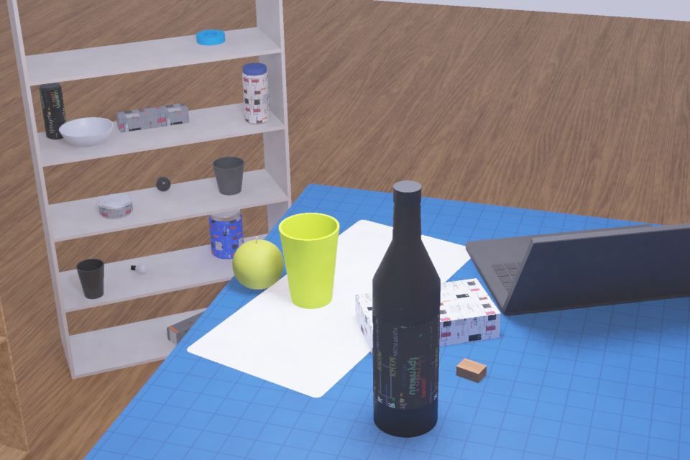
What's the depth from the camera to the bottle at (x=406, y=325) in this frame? roughly 1.19 m
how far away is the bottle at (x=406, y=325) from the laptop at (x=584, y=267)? roughly 0.33 m
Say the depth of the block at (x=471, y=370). roughly 1.36 m
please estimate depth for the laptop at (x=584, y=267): roughly 1.41 m
